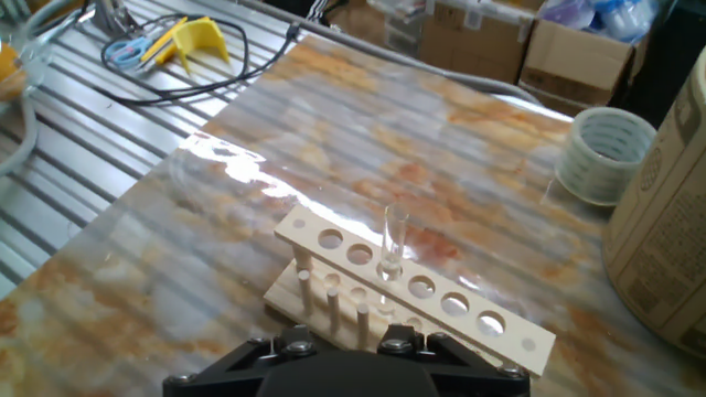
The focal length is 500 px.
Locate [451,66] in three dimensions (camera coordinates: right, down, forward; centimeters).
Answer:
(36.5, -48.6, 190.8)

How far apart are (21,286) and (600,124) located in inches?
24.72

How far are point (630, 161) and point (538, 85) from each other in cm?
118.0

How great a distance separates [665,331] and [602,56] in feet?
4.13

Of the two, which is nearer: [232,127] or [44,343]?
[44,343]

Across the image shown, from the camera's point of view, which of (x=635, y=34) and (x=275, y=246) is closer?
(x=275, y=246)

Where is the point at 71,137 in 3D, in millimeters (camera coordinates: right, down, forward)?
(-350, -69, 616)

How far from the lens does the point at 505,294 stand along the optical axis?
47.9cm

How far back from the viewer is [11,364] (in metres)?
0.43

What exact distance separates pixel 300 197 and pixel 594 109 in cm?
34.3

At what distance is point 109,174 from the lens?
576 millimetres

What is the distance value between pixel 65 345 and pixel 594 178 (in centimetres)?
53.9

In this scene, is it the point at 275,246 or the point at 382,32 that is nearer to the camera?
the point at 275,246

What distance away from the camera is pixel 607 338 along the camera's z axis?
452 mm

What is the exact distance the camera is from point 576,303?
474 mm

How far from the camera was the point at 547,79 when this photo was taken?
1.63 metres

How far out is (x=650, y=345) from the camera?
0.45m

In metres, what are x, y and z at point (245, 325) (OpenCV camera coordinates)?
(-0.102, 0.121, 0.458)

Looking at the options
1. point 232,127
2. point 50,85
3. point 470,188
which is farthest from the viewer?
point 50,85

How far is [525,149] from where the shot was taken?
1.988 ft

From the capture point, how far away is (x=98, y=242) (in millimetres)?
516

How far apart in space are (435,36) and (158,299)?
5.357 ft

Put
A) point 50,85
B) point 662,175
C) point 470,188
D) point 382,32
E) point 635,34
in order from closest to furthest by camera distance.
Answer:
point 662,175 < point 470,188 < point 50,85 < point 635,34 < point 382,32
